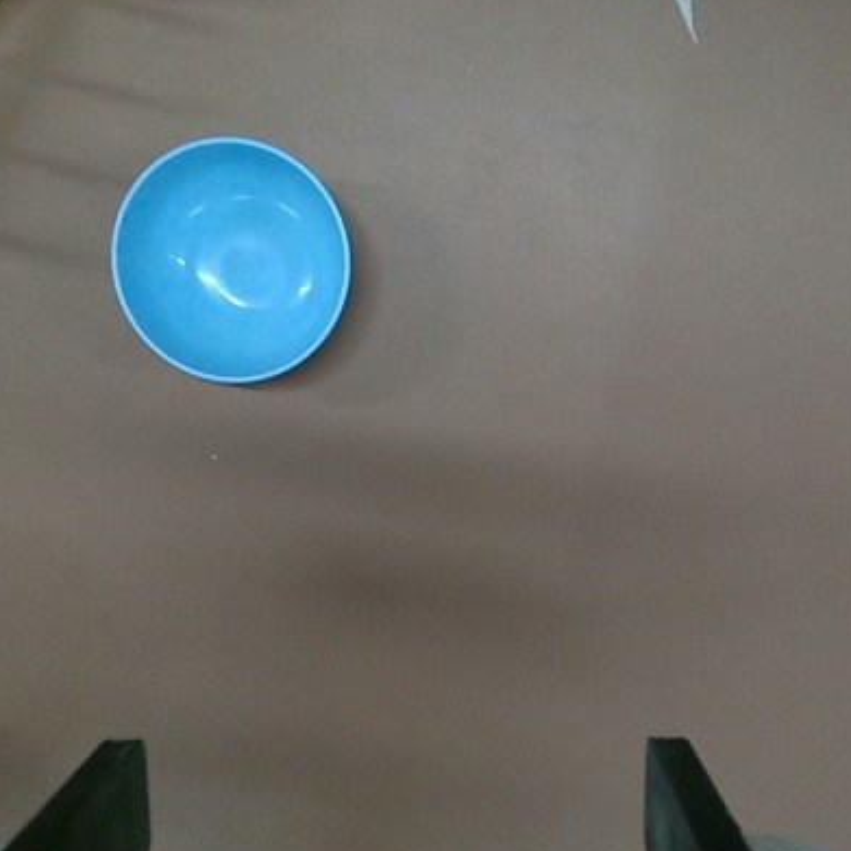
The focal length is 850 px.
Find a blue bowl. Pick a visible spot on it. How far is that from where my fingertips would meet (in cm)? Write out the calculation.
Where the fingertips would meet: at (400, 754), depth ≈ 16.4 cm
Blue bowl: at (231, 242), depth ≈ 50.5 cm
Forward = object depth − fingertip depth = 50.5 − 16.4 = 34.1 cm
Right of the fingertips ≈ -12.2 cm
Down from the fingertips ≈ -17.8 cm
Distance = √(forward² + right² + down²) = √(34.1² + (-12.2)² + (-17.8)²) = 40.4 cm
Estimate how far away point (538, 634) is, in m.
0.551
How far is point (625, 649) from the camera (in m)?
0.551
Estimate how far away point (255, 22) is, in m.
0.495
